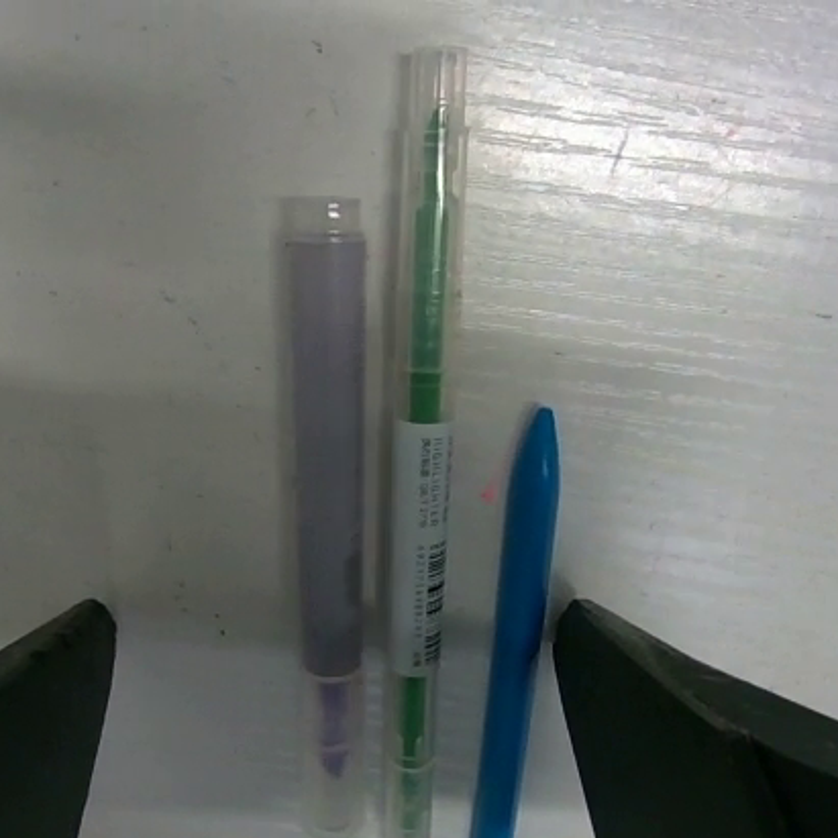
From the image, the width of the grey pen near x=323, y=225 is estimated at 11 millimeters.
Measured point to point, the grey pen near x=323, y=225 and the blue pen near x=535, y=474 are 54 millimeters apart.
